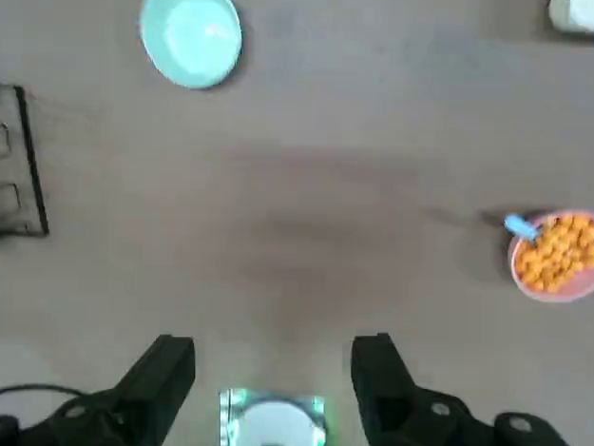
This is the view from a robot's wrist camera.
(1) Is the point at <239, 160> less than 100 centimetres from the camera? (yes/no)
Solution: Yes
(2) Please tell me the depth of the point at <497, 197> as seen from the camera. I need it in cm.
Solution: 52.9 centimetres
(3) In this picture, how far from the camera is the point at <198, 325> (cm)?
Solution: 63.8 centimetres
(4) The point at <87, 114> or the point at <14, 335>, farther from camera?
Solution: The point at <14, 335>
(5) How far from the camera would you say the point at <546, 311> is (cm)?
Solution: 58.9 centimetres
